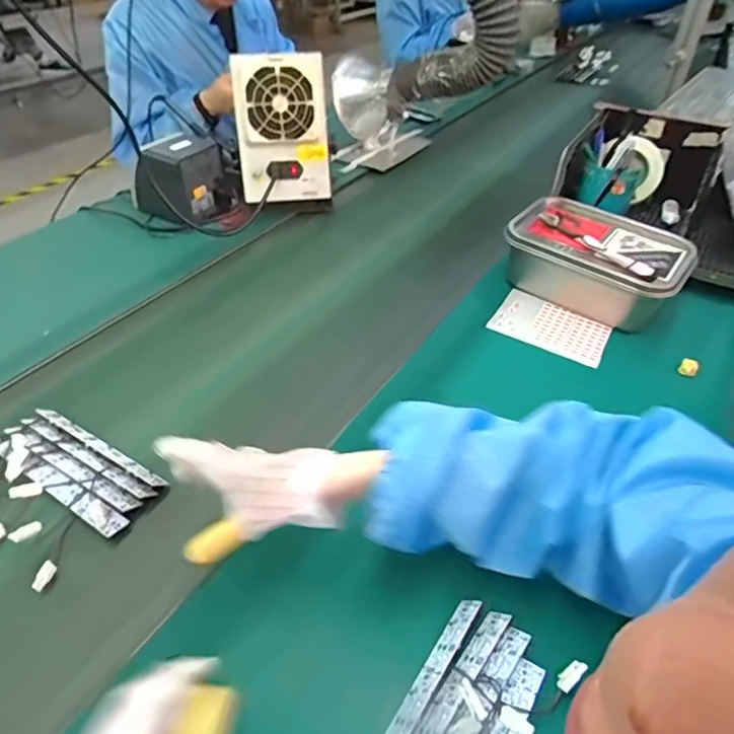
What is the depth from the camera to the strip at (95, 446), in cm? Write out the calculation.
Opposite edges: (38, 408), (163, 487)
Real size parallel to the image plane ≈ 16.1 cm
Apparent size = √((163 − 38)² + (487 − 408)²) = 148 px
Focal length ≈ 570 px
Depth = focal length × real size / apparent size = 570 × 16.1 / 148 = 62.0 cm
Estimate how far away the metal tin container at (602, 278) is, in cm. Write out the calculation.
Opposite edges: (504, 230), (680, 291)
Real size parallel to the image plane ≈ 27.4 cm
Apparent size = √((680 − 504)² + (291 − 230)²) = 186 px
Depth = focal length × real size / apparent size = 570 × 27.4 / 186 = 84.0 cm
